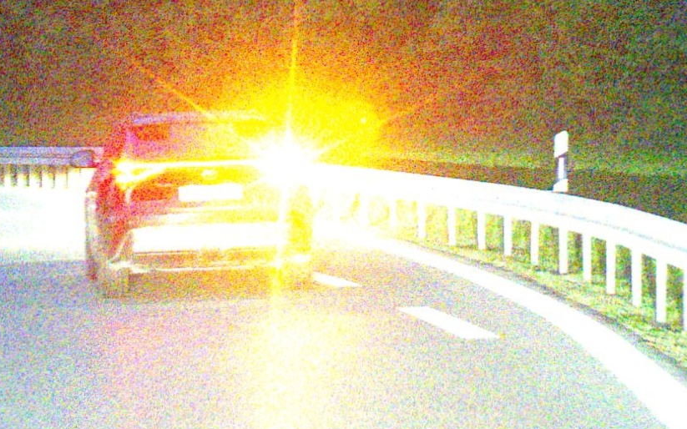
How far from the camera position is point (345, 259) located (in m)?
28.9

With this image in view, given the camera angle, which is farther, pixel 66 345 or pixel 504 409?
pixel 66 345

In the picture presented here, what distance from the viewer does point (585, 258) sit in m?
28.6

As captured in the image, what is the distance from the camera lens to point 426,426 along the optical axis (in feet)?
47.4

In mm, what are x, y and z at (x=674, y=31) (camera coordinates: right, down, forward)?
(4206, -2320, 36364)

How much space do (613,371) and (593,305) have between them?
17.2ft

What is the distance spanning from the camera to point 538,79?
135 feet

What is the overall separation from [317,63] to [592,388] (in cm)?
3355

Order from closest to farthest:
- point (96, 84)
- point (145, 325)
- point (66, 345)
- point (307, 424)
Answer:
1. point (307, 424)
2. point (66, 345)
3. point (145, 325)
4. point (96, 84)

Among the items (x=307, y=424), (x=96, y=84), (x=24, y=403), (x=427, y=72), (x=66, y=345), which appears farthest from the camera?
(x=96, y=84)

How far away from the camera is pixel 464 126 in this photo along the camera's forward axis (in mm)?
43972

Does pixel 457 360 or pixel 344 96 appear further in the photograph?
pixel 344 96

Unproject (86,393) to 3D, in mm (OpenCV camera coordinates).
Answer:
(-1459, 1010, 16268)

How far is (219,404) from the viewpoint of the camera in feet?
50.7

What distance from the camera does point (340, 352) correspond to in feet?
61.2

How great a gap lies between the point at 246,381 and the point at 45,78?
4524 cm

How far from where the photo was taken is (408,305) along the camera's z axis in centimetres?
2262

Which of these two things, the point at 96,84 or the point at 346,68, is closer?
the point at 346,68

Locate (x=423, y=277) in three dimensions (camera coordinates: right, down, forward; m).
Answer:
(0.73, 0.57, 25.98)

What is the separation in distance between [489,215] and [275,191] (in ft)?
39.6

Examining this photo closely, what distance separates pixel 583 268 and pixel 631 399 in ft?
38.1

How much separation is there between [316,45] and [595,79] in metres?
11.1

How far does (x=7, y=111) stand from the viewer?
60.8 m
